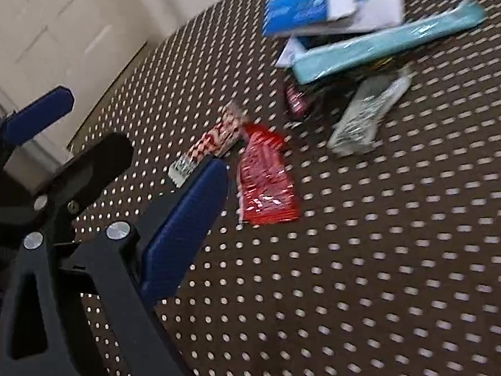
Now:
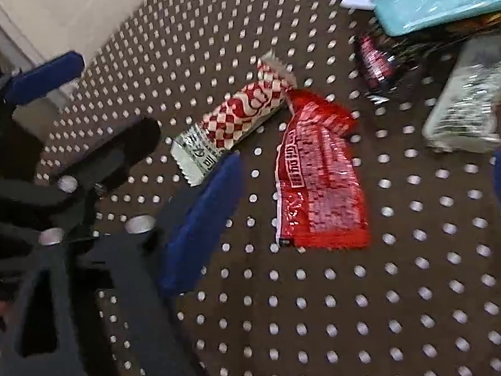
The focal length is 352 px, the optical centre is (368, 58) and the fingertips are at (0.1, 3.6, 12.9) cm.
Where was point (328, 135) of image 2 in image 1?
[267, 150]
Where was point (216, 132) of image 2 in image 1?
[198, 157]
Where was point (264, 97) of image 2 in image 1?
[228, 131]
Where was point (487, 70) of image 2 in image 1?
[373, 99]
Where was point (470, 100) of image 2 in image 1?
[357, 119]
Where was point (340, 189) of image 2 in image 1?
[277, 183]
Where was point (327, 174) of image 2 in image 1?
[268, 175]
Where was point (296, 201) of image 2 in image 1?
[251, 195]
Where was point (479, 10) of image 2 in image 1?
[365, 59]
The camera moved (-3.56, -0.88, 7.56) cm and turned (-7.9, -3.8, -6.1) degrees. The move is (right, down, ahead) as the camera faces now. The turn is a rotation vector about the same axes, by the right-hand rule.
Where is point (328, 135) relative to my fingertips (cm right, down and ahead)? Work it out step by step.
Match in image 1: (267, 150)
Lens distortion: too large to triangulate
Estimated depth ~ 14.2 cm
Right of the camera = (x - centre x) * depth / focal length = (328 - 368) * 14.2 / 352 = -1.6 cm
Down from the camera = (y - centre y) * depth / focal length = (135 - 58) * 14.2 / 352 = 3.1 cm
From the fingertips = (right, down, depth) - fingertips = (-1.6, 3.1, 14.2) - (0.1, 3.6, 12.9) = (-1.7, -0.5, 1.3) cm
Between the fingers? maybe
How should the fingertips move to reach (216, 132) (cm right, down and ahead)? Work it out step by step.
Match in image 1: (198, 157)
Lens distortion: too large to triangulate
Estimated depth ~ 15.0 cm
Right of the camera ~ -7.0 cm
Down from the camera ~ 3.5 cm
From the fingertips = (right, down, depth) - fingertips = (-7.0, 3.5, 15.0) - (0.1, 3.6, 12.9) = (-7.1, -0.1, 2.1) cm
Between the fingers? no
